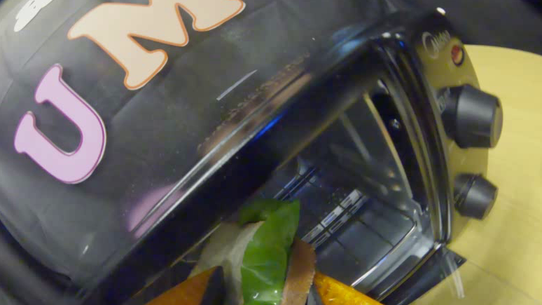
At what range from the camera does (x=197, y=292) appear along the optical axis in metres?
0.090

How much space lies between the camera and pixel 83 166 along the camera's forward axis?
44.0 cm

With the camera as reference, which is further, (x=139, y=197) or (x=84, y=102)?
(x=139, y=197)

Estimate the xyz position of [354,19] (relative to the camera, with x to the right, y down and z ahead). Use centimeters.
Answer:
(24.6, -46.7, 54.7)

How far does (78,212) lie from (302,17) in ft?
2.792

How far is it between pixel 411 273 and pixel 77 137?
670 millimetres

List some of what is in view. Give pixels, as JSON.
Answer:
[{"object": "sandwich", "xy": [262, 275]}, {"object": "toaster oven", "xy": [377, 149]}, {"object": "wire rack", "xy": [339, 216]}, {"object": "table", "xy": [525, 198]}]

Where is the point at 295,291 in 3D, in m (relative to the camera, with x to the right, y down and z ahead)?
(0.012, 0.075, 0.090)

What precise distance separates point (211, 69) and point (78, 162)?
0.427m

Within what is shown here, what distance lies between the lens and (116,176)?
0.479 metres

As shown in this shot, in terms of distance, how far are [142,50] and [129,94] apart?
0.391 ft

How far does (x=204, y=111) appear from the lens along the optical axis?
509 millimetres

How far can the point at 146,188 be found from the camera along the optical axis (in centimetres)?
51.4

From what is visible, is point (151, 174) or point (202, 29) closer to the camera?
point (202, 29)

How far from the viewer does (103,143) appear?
44.7cm

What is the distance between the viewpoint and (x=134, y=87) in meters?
0.437

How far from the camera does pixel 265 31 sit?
1.607 feet
